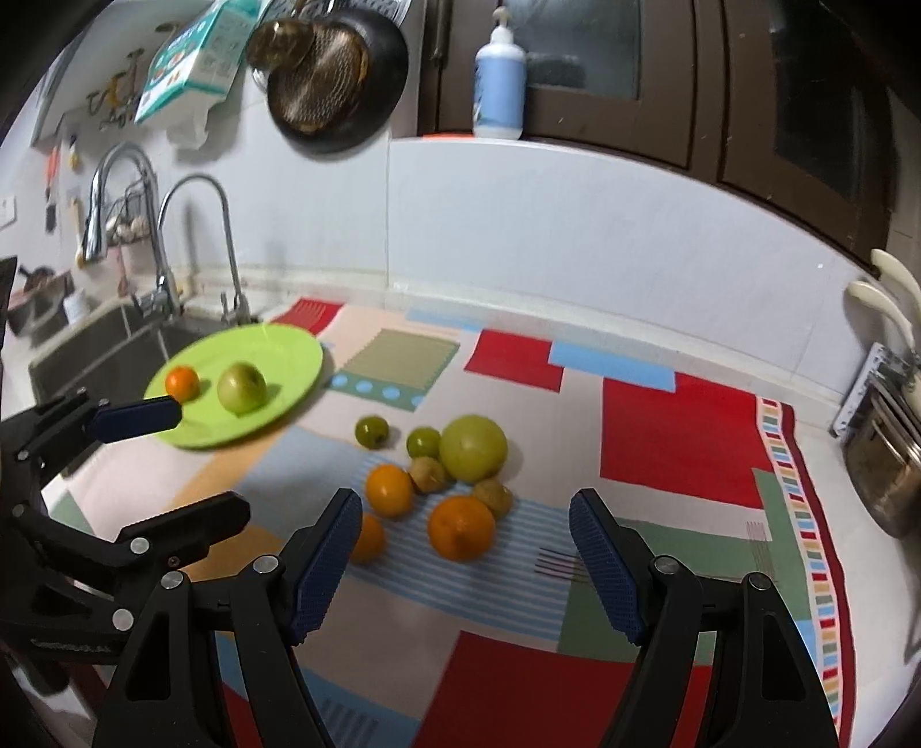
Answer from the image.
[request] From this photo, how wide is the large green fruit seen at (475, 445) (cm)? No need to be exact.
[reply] ~5 cm.
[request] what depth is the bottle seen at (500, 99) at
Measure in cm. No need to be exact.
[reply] ~30 cm.
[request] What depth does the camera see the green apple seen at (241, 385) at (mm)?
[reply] ~270 mm.
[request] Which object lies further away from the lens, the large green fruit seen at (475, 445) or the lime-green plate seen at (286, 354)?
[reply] The lime-green plate.
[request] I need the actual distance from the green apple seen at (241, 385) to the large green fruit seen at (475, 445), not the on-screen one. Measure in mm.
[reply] ~212 mm.
